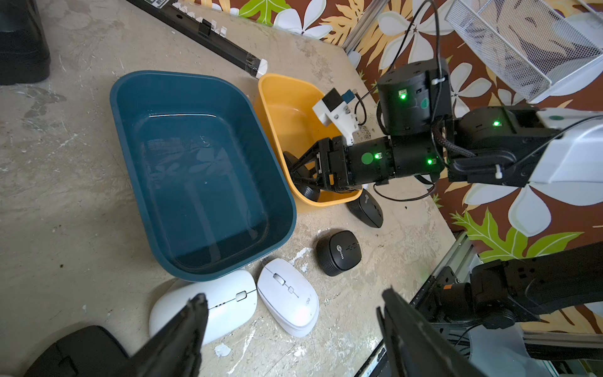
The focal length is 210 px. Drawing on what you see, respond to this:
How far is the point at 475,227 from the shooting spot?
2.096 ft

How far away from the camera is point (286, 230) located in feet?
0.870

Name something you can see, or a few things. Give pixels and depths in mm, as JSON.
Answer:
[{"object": "glossy white oval mouse", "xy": [225, 300], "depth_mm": 229}, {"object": "dark blue plastic tub", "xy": [195, 169], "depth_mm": 298}, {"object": "yellow plastic tub", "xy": [287, 108], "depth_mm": 453}]

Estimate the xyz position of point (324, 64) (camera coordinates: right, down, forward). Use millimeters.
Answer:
(78, -346, 650)

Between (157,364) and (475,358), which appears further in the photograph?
(475,358)

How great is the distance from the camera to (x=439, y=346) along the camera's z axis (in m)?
0.065

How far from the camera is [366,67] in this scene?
2.652 feet

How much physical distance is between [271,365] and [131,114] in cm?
34.0

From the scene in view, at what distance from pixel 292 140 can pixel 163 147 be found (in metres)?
0.224

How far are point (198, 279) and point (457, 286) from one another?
483 millimetres

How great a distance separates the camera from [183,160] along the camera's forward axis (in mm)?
294

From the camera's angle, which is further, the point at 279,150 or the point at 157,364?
the point at 279,150

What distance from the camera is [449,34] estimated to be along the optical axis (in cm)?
60.0

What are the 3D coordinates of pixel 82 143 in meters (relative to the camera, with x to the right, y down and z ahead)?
(-0.253, -0.045, 0.245)

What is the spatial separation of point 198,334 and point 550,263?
0.478 metres

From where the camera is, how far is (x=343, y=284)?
1.153 ft

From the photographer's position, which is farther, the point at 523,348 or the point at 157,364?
the point at 523,348

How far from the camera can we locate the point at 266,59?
0.504 meters
